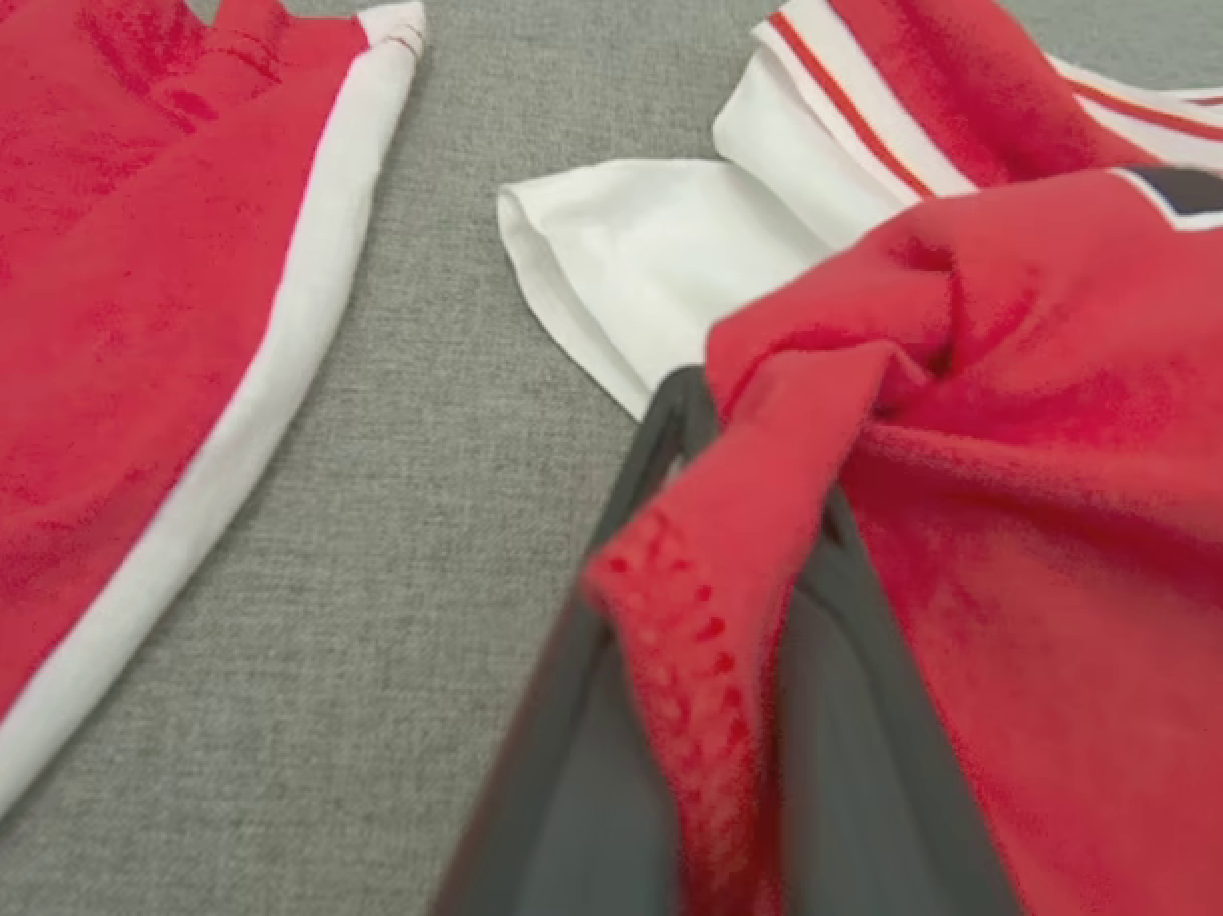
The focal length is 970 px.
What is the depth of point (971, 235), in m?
0.124
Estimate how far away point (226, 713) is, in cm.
14.2
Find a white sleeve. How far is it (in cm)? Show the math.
Position in the image: (648, 241)
Edges: (544, 325), (730, 165)
Size in the image = sqrt((730 - 544)^2 + (325 - 165)^2) = 245 px
Real size: about 5.1 cm
Depth = focal length * real size / size in the image = 970 * 5.1 / 245 = 20.2 cm
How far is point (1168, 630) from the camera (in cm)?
12.4
